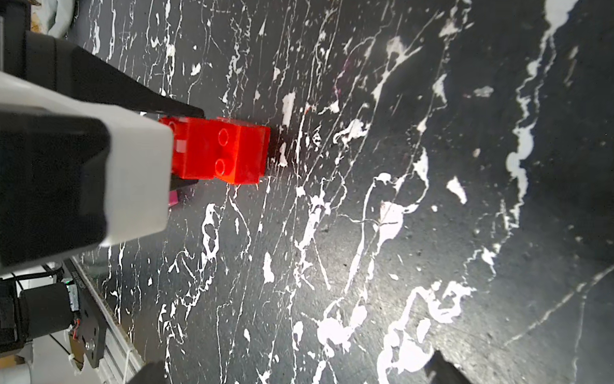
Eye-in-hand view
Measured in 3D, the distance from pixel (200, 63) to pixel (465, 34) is 0.206 meters.
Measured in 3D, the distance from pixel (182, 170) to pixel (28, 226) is 0.116 meters.
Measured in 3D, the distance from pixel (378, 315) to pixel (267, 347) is 0.096 meters.
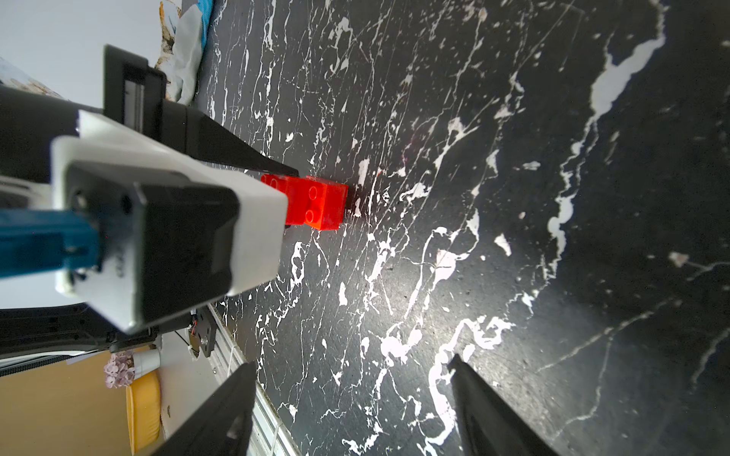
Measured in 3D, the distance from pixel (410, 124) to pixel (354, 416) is 0.225 meters.
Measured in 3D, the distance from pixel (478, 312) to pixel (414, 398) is 0.078 meters.
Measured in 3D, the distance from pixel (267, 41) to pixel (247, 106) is 0.076 meters.
